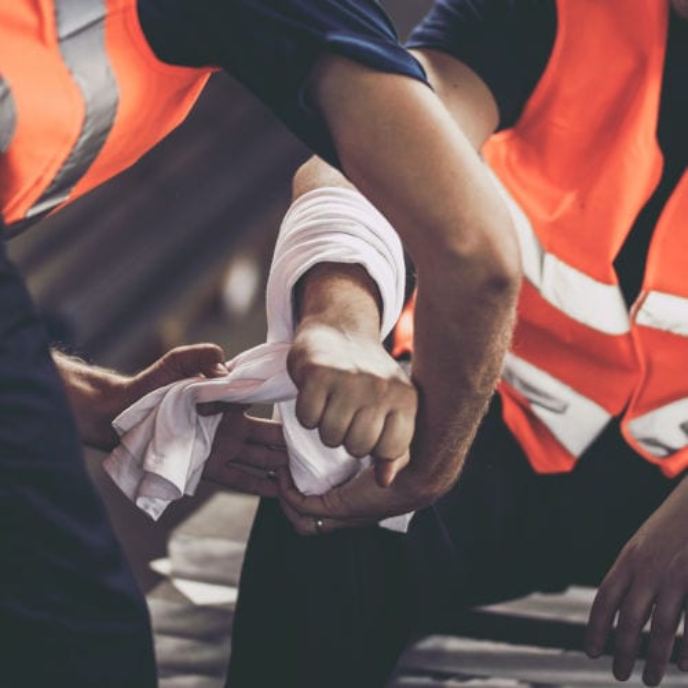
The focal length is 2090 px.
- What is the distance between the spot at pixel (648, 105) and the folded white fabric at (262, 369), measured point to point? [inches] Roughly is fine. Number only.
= 17
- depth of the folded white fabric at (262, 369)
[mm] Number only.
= 1678
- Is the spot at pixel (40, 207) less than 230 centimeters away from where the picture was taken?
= Yes
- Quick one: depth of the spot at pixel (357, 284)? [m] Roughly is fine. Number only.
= 1.67
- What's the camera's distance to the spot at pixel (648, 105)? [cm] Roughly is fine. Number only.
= 185
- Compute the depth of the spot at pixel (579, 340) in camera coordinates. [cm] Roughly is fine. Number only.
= 190
